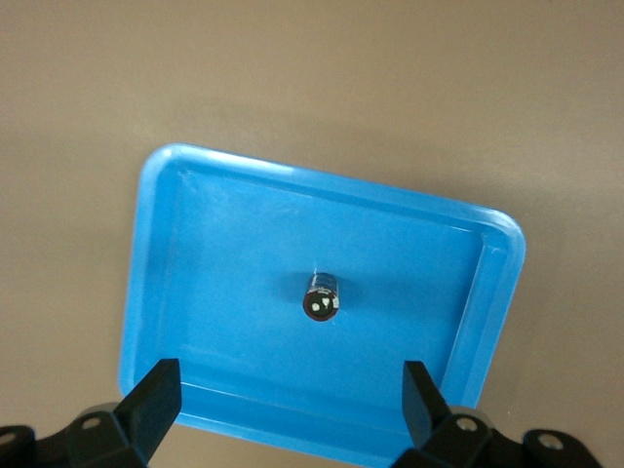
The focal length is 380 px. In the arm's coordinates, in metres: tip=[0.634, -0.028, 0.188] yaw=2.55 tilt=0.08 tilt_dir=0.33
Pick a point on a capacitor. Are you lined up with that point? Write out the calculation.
Capacitor: at (321, 299)
Spot straight below the gripper: (312, 280)
Error right in the picture ≈ 0.008 m
Error up in the picture ≈ -0.012 m
Picture right, in the arm's axes = (cos(yaw), sin(yaw)) = (cos(2.55), sin(2.55)) = (-0.830, 0.558)
Picture up, in the arm's axes = (-sin(yaw), cos(yaw)) = (-0.558, -0.830)
Move = error right · picture right + error up · picture up = 0.008 · (-0.830, 0.558) + (-0.012) · (-0.558, -0.830) = (0.000, 0.014) m
Target = tip + move = (0.634, -0.028) + (0.000, 0.014) = (0.634, -0.014) m
Length of the move = √(0.000² + 0.014²) = 0.014 m
Lined up (within 0.02 m)? 0.014 < 0.02, so yes
